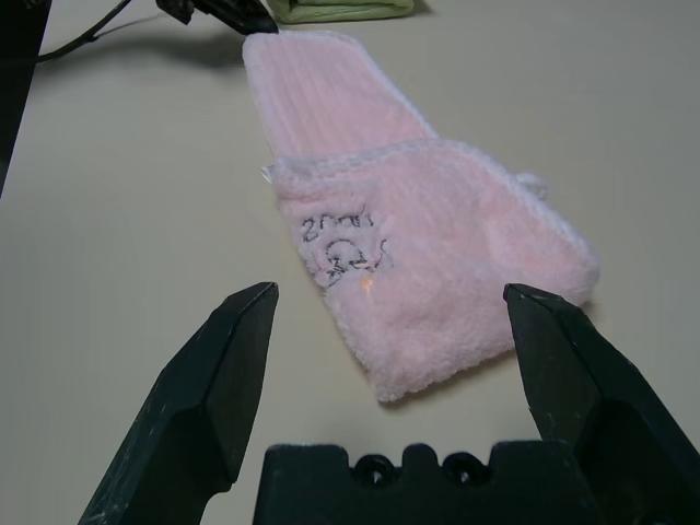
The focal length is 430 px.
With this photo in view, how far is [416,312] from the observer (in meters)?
0.199

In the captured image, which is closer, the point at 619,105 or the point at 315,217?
the point at 315,217

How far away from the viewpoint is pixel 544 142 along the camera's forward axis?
33.1cm

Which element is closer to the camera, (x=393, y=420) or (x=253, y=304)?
(x=253, y=304)

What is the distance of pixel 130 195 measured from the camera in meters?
0.267

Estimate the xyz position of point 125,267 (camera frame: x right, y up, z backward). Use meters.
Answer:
(-0.116, -0.001, -0.228)

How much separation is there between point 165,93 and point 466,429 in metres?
0.338

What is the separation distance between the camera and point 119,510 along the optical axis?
6.0cm

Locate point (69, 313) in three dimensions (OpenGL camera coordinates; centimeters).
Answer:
(-13.3, -2.4, -20.8)

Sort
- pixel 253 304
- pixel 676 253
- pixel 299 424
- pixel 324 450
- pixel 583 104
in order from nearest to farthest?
pixel 324 450 → pixel 253 304 → pixel 299 424 → pixel 676 253 → pixel 583 104

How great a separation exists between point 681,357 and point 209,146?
12.14 inches

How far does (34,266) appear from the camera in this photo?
0.741 feet

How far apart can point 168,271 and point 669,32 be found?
24.53 inches

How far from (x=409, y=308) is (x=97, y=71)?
1.179ft

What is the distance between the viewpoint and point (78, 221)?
0.250 m

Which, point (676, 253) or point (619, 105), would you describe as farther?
point (619, 105)

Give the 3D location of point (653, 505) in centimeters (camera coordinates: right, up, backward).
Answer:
(4.9, -3.8, -6.8)

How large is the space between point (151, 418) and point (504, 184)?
22.8cm

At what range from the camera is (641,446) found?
0.070 m

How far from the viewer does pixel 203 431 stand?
7.7 centimetres

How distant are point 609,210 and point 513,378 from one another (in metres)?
0.155

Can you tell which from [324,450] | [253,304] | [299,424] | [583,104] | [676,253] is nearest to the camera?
[324,450]

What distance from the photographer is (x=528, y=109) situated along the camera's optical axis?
14.36 inches
